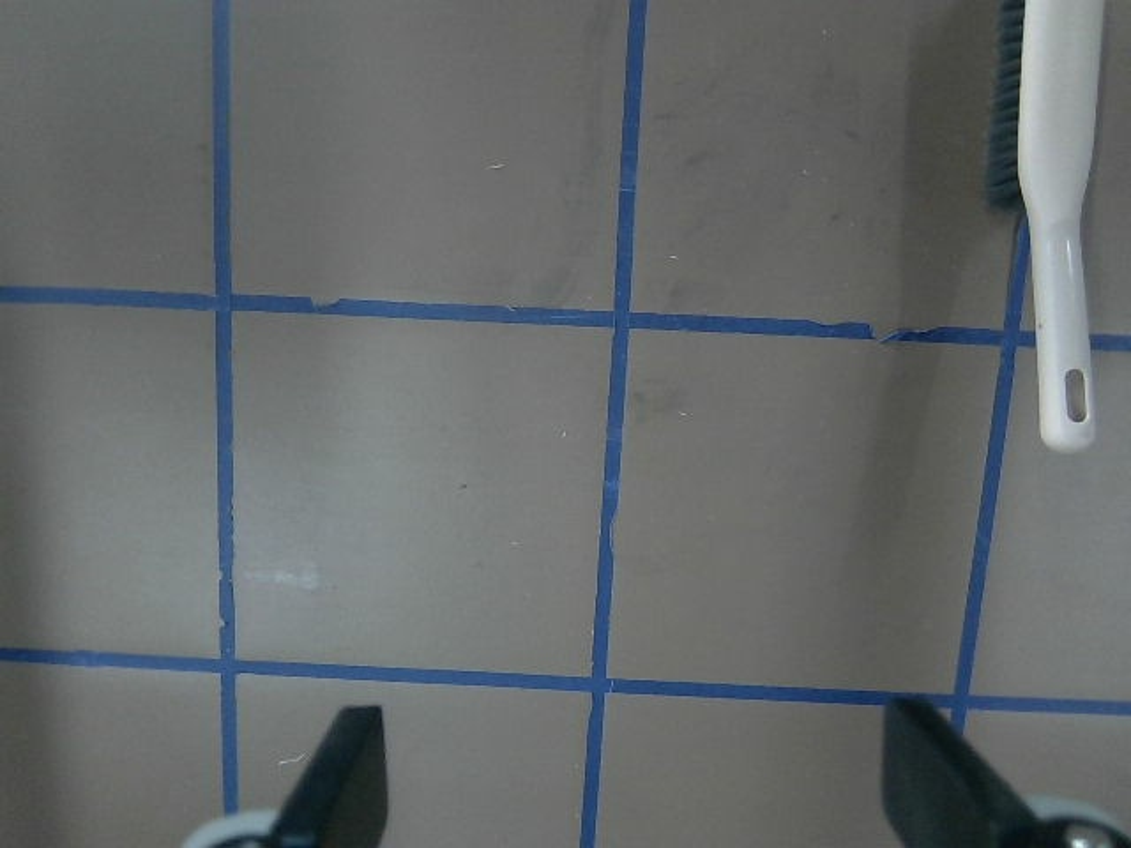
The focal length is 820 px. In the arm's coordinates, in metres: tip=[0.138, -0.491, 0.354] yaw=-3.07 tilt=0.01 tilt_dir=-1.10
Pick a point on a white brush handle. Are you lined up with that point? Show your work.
White brush handle: pixel (1062, 39)
Going straight down, the gripper lands at: (596, 466)
Error right in the image: about 0.244 m
Error up in the image: about 0.225 m
Image right, in the arm's axes = (cos(yaw), sin(yaw)) = (cos(-3.07), sin(-3.07)) = (-0.997, -0.072)
Image up, in the arm's axes = (-sin(yaw), cos(yaw)) = (0.072, -0.997)
Move = error right * image right + error up * image up = 0.244 * (-0.997, -0.072) + 0.225 * (0.072, -0.997) = (-0.227, -0.242) m
Target = tip + move = (0.138, -0.491) + (-0.227, -0.242) = (-0.089, -0.733) m
Length of the move = sqrt((-0.227)^2 + (-0.242)^2) = 0.332 m
Lined up (within 0.02 m)? 0.332 >= 0.02, so no
